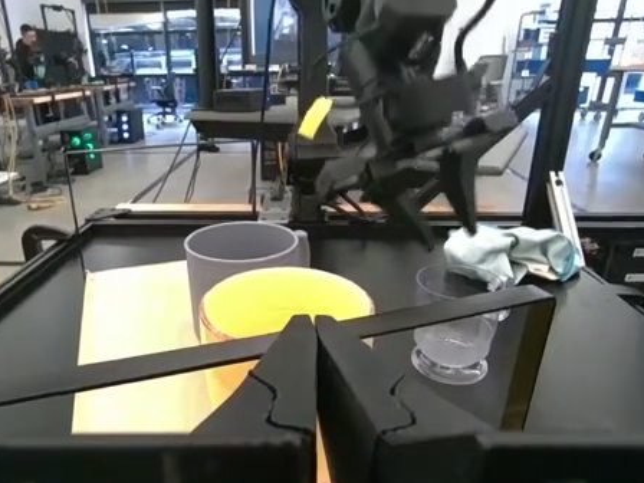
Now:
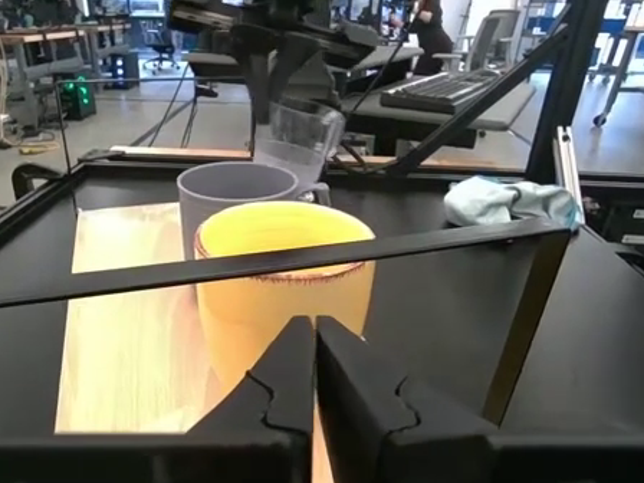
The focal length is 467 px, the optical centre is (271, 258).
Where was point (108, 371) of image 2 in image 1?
hidden
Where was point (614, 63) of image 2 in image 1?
[604, 101]
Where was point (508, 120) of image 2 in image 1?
[502, 163]
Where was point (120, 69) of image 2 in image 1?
[125, 125]
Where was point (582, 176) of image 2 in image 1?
[579, 217]
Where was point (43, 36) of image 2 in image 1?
[52, 97]
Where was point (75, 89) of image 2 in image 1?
[81, 145]
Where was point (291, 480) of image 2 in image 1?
on the gripper
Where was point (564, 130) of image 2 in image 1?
[556, 175]
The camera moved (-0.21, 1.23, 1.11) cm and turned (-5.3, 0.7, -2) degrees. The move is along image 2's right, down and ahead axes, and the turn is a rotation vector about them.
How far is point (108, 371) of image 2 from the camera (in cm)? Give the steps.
In image 1: hidden, so can't triangulate
Estimated depth: about 29.0 cm
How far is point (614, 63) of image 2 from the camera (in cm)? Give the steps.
In image 1: (604, 101)
Lens distortion: small
Corrected for the turn = (604, 101) rotated by (5.3, -0.7, 2) degrees = (613, 65)
Parallax in y = 65 - 63 = 2 px, too small to triangulate
Estimated depth: about 413.5 cm
